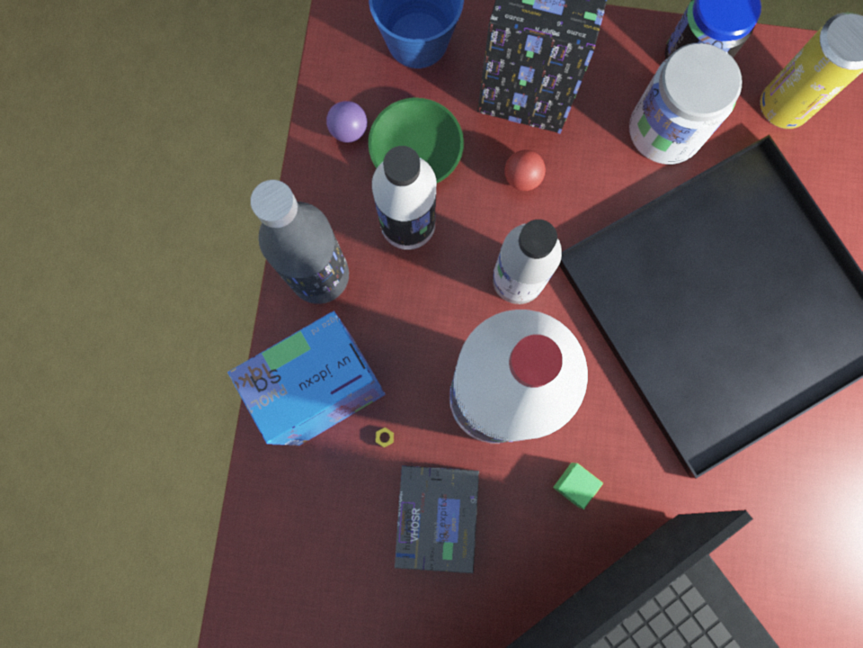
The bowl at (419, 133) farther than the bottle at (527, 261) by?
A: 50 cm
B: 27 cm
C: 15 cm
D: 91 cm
C
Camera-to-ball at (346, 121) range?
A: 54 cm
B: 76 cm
B
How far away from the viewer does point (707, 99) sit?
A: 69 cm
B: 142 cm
A
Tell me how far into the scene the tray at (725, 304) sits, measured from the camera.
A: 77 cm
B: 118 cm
A
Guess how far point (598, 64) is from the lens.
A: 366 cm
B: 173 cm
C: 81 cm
C
